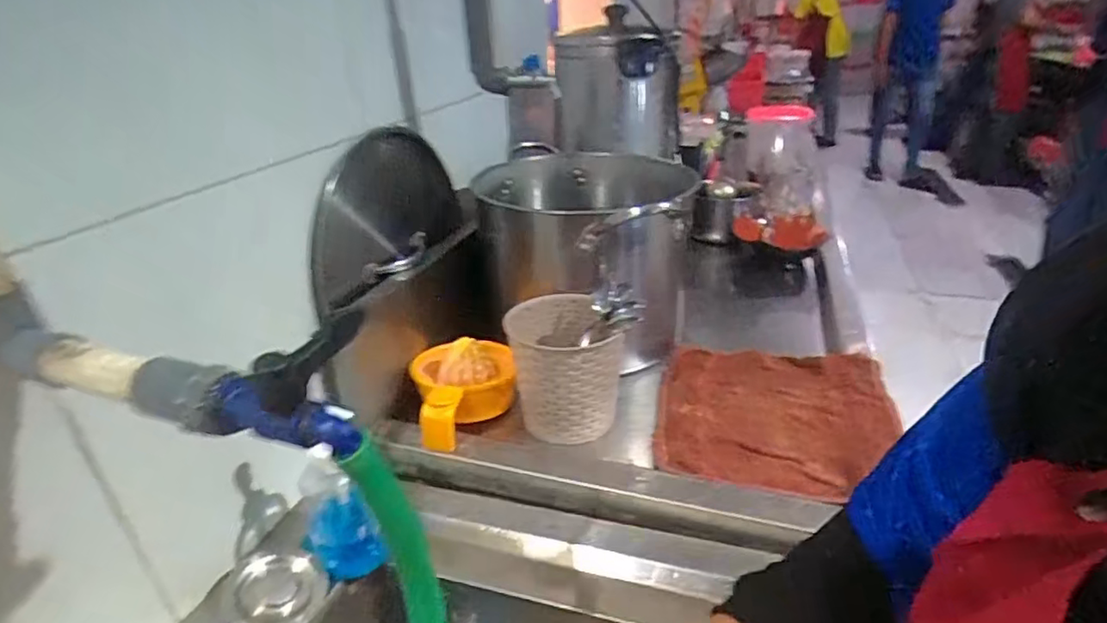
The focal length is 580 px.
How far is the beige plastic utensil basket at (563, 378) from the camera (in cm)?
70.3
